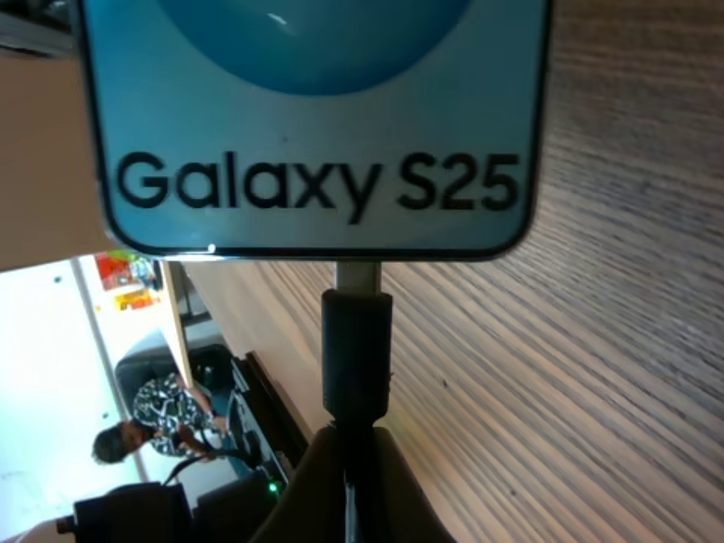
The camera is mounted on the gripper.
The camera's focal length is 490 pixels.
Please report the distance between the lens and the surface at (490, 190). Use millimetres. 75mm
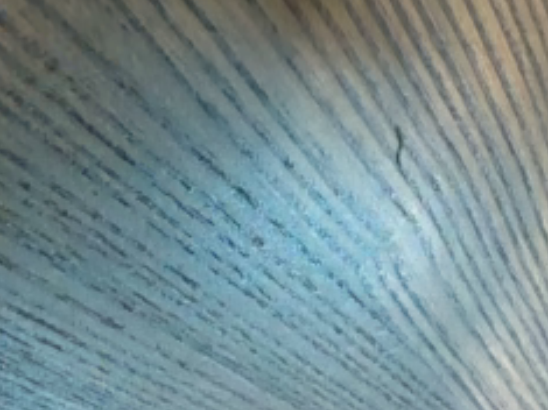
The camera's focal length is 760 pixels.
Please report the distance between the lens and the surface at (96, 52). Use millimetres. 82mm
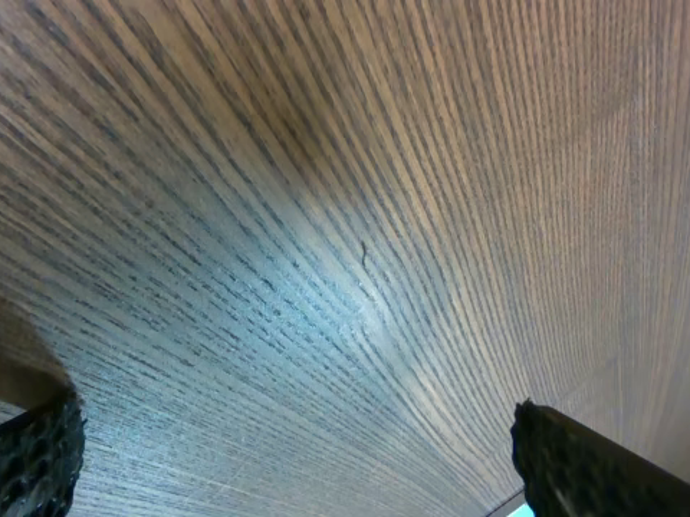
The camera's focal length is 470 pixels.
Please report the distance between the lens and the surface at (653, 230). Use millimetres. 185mm
